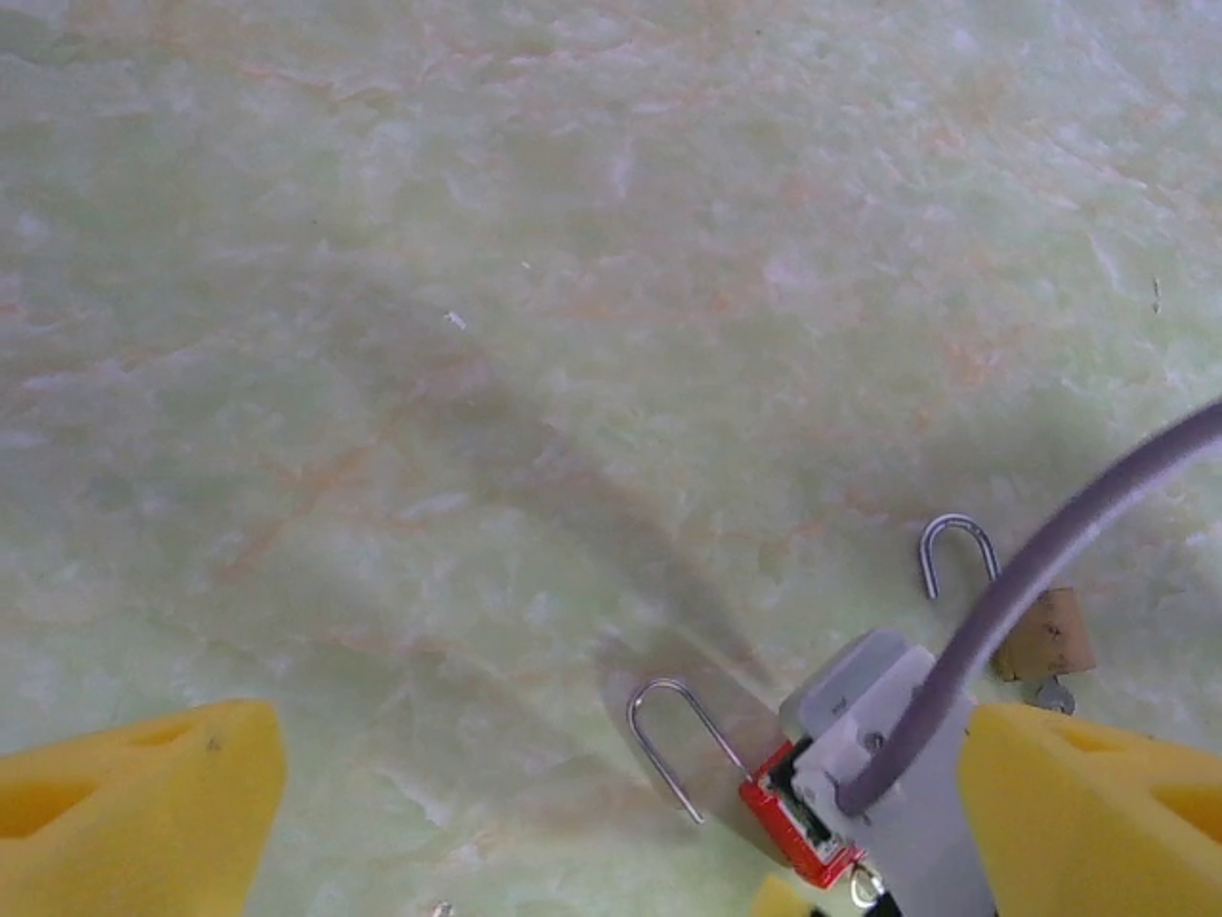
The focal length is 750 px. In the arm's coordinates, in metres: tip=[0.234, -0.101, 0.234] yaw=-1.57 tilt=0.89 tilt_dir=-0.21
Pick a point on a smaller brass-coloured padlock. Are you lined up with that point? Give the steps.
Smaller brass-coloured padlock: at (1045, 639)
Spot straight below the gripper: (477, 718)
Offset right in the picture: about 0.261 m
Offset up in the picture: about 0.041 m
Picture right, in the arm's axes = (cos(yaw), sin(yaw)) = (cos(-1.57), sin(-1.57)) = (0.001, -1.000)
Picture up, in the arm's axes = (-sin(yaw), cos(yaw)) = (1.000, 0.001)
Move = offset right * picture right + offset up * picture up = 0.261 * (0.001, -1.000) + 0.041 * (1.000, 0.001) = (0.041, -0.261) m
Goal = tip + move = (0.234, -0.101) + (0.041, -0.261) = (0.275, -0.362) m
Length of the move = sqrt(0.041^2 + (-0.261)^2) = 0.264 m
Lined up (within 0.02 m)? 0.264 >= 0.02, so no
